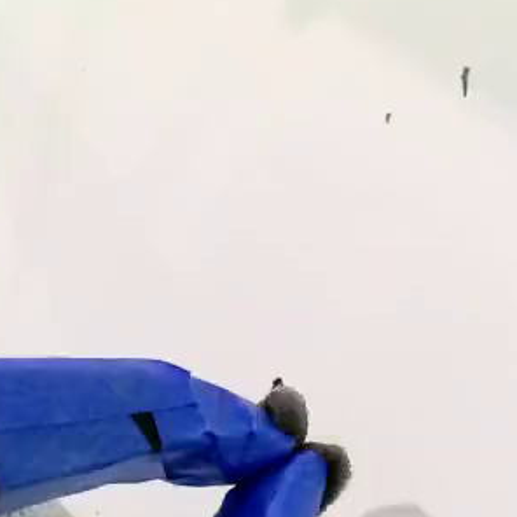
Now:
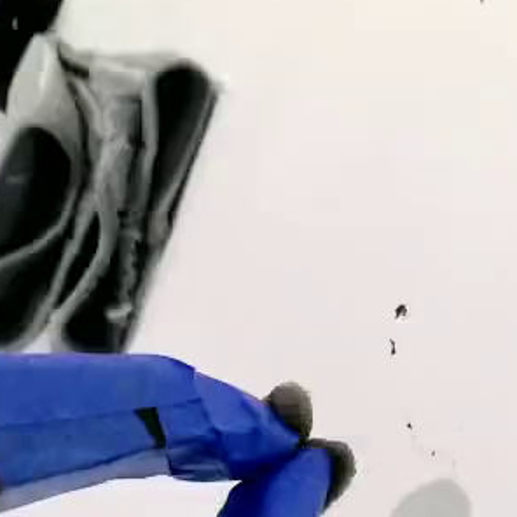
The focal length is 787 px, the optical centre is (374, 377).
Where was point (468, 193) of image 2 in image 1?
[359, 277]
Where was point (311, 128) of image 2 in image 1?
[225, 165]
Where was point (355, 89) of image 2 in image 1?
[272, 142]
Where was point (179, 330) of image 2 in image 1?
[59, 326]
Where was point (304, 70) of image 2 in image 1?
[227, 105]
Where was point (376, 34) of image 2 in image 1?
[300, 95]
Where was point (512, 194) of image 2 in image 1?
[396, 291]
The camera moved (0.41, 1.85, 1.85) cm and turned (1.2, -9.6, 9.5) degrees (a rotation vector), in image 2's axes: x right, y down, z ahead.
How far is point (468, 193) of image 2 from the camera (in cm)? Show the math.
In image 1: (359, 277)
Lens distortion: small
With the camera's turn undone = (359, 277) rotated by (-1.2, 9.6, -9.5) degrees = (476, 286)
Parallax in y = 286 - 193 = 93 px
Pixels from centre = 286 - 377 = -91 px
Depth = (focal length * move down - pixels from centre * move ahead) / parallax = (787 * 1.85 - (-91) * 1.85) / 93 = (1455.95 - (-168.35)) / 93 = 1624.3 / 93 = 17.5 cm
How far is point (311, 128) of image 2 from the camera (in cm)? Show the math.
In image 1: (225, 165)
Lens distortion: small
With the camera's turn undone = (225, 165) rotated by (-1.2, 9.6, -9.5) degrees = (328, 203)
Parallax in y = 203 - 128 = 75 px
Pixels from centre = 203 - 377 = -174 px
Depth = (focal length * move down - pixels from centre * move ahead) / parallax = (787 * 1.85 - (-174) * 1.85) / 75 = (1455.95 - (-321.9)) / 75 = 1777.85 / 75 = 23.7 cm
